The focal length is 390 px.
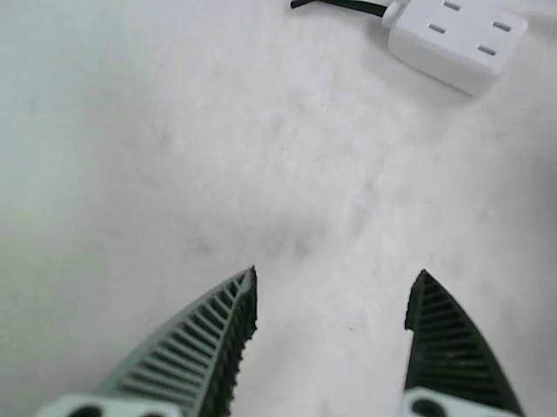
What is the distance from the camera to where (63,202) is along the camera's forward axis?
6.75 inches

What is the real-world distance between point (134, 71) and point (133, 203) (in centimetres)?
5.8

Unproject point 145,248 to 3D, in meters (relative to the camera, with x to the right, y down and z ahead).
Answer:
(-0.052, 0.019, 0.166)

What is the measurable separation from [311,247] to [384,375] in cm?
5.6

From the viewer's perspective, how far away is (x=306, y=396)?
15.3cm

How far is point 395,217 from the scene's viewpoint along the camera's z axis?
15.6 centimetres

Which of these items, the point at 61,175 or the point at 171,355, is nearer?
the point at 171,355

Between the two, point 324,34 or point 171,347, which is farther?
point 324,34

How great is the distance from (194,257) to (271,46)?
0.095 m

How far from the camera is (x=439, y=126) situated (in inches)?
6.19

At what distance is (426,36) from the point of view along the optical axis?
0.152 metres

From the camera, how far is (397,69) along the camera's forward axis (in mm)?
162

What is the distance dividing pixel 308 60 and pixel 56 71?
11.3 centimetres

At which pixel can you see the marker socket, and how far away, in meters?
(457, 38), 0.150 meters

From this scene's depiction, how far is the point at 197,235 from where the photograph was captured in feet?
0.537

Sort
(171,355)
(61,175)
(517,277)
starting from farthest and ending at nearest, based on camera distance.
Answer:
1. (61,175)
2. (517,277)
3. (171,355)

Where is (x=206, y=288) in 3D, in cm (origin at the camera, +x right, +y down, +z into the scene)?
(-2.6, 3.5, 16.1)

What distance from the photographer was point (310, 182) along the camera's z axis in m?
0.161
